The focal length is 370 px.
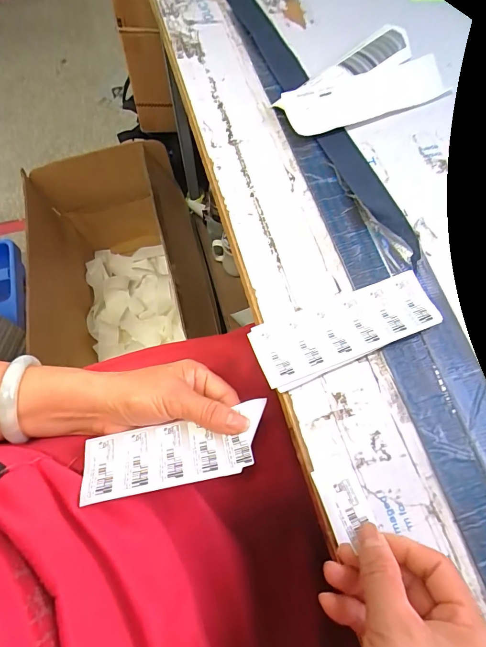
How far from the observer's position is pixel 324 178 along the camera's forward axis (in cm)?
38.3

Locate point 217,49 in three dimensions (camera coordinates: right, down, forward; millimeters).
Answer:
(-31, -344, 459)

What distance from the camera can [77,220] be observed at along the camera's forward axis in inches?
40.78

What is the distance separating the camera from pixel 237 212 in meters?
0.37

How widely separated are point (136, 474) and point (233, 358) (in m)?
0.15

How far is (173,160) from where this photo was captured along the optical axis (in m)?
0.97

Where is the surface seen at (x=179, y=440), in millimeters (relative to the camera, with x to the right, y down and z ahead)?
(-50, 91, 286)

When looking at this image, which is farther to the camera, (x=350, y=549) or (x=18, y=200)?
(x=18, y=200)

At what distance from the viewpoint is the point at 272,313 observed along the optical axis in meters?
0.32

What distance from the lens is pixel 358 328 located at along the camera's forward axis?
0.31 m

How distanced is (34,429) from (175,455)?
0.380ft

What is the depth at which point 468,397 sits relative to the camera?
29.9 centimetres

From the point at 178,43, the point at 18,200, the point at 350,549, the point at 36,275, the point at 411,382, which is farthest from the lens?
the point at 18,200

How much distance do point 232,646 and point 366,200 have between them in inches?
15.74

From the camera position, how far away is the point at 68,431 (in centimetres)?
30.0

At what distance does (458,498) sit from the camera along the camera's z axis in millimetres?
272

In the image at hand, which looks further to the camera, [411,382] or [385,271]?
[385,271]

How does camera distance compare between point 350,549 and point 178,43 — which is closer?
point 350,549

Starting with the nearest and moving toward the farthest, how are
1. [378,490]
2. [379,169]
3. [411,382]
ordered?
1. [378,490]
2. [411,382]
3. [379,169]

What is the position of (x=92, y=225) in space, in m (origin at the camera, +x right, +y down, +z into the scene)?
(-0.438, -0.286, 1.066)

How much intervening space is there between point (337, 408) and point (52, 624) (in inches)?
8.82

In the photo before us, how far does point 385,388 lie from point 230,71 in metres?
0.41

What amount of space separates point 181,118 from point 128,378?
0.77 meters
